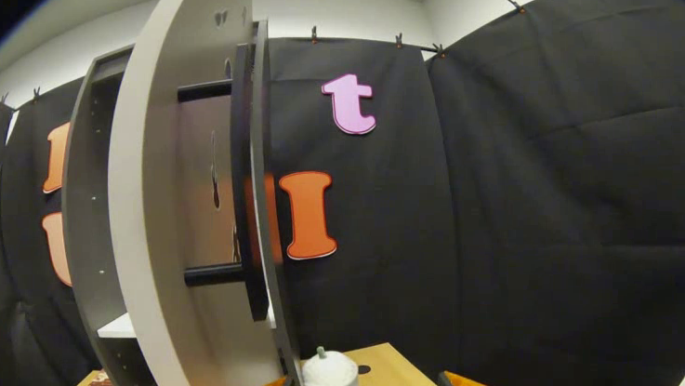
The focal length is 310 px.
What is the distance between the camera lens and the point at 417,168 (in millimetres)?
1155

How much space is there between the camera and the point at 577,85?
605mm

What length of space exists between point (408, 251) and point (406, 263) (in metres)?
0.053

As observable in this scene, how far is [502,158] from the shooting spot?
927 millimetres

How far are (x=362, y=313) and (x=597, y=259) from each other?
0.829 meters

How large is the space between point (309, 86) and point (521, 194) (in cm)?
90.3

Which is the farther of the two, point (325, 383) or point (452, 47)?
point (452, 47)

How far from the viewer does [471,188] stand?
107.4 centimetres

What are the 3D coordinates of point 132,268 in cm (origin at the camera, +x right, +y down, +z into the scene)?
(-7.8, 2.7, 8.6)

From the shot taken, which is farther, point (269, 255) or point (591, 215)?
point (591, 215)

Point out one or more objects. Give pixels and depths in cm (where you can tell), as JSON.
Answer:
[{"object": "small white jar", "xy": [332, 381], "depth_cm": 52.5}, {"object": "door", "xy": [174, 209]}]

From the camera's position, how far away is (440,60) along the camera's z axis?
123.4cm

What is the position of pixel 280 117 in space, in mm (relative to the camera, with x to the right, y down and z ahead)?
(-235, -329, 1078)

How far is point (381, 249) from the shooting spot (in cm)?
106.5

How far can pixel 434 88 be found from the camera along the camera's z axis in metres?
1.264

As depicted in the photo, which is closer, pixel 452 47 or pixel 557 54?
pixel 557 54

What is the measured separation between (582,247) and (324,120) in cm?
99.4

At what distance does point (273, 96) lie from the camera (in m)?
1.086
